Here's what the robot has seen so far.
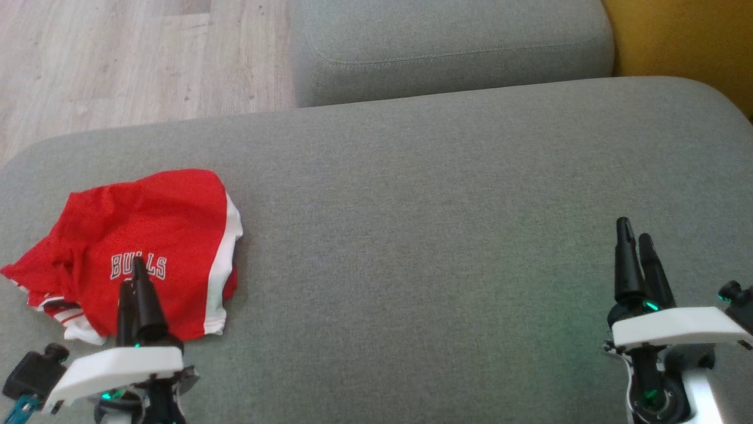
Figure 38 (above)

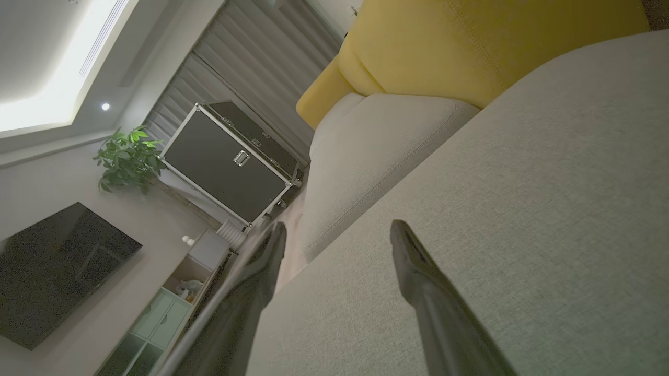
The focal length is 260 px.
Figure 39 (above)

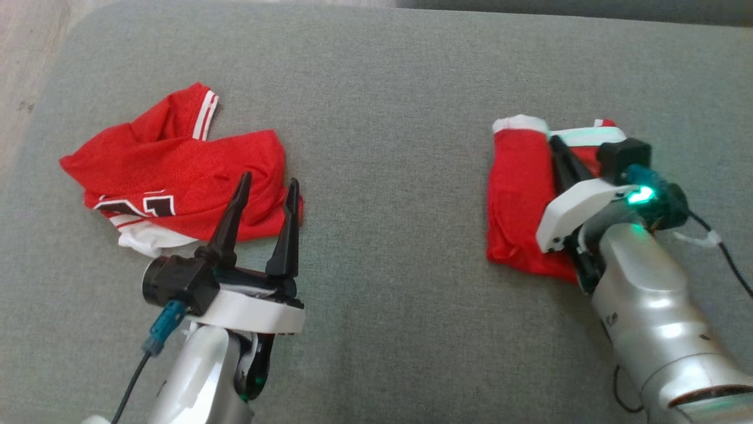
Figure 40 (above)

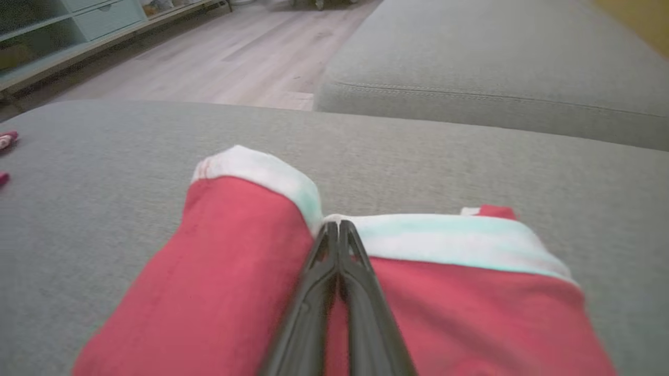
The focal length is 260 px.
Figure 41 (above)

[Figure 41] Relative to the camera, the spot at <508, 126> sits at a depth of 0.34 m.
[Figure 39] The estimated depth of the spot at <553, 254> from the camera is 0.17 m.
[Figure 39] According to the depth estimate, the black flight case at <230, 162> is 2.60 m from the camera.
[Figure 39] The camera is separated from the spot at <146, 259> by 2.61 m.
